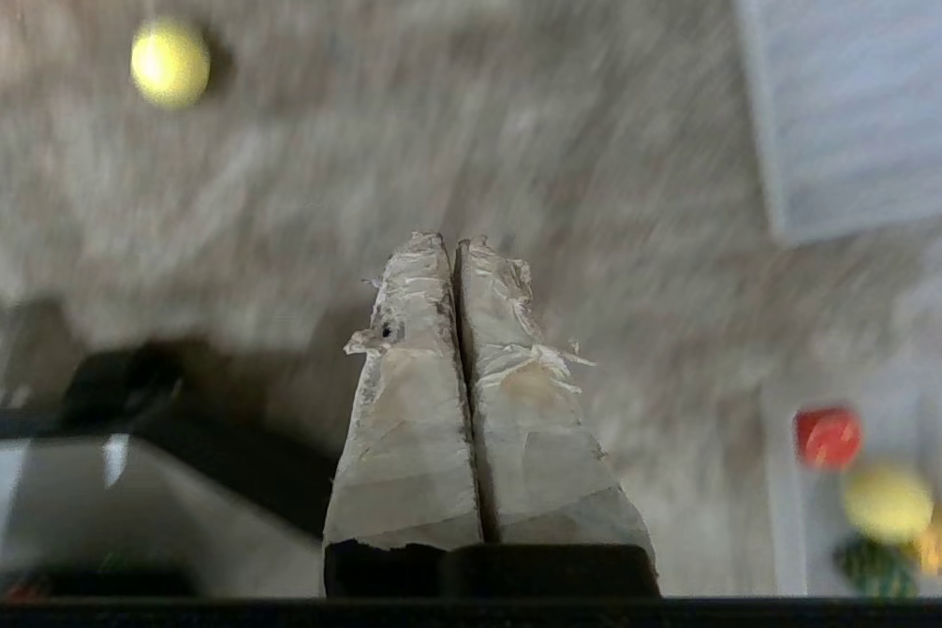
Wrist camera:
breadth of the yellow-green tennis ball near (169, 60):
6.6 cm
